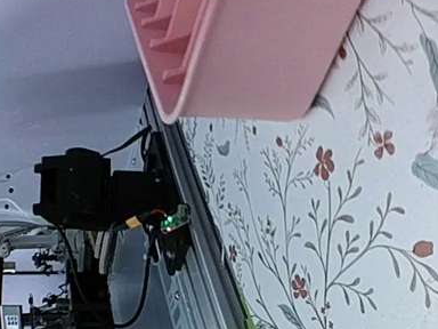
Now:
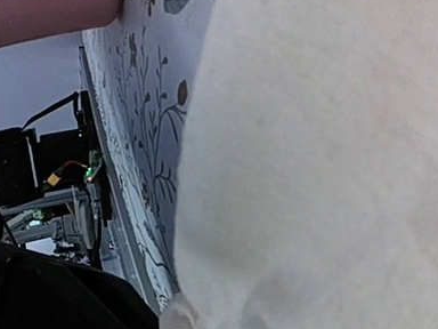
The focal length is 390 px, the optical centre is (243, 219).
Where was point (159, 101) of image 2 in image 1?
[373, 233]
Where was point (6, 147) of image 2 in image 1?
[83, 176]
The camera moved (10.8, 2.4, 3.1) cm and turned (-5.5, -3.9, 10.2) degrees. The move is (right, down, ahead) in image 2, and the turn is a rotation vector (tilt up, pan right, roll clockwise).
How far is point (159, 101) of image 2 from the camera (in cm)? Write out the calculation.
Match in image 1: (373, 233)
Lens distortion: too large to triangulate
Depth ~ 14.8 cm
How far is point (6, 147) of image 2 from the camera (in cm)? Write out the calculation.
Match in image 1: (83, 176)
Lens distortion: too large to triangulate
Depth ~ 37.3 cm
